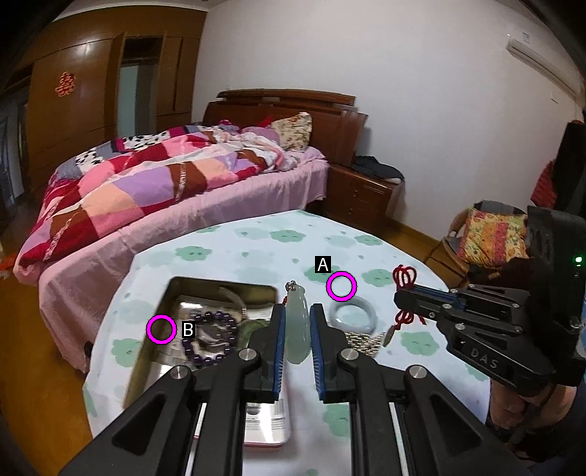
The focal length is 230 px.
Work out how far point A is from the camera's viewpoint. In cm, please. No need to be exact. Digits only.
37
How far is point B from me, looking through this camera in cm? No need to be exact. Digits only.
24
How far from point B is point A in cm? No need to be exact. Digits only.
28
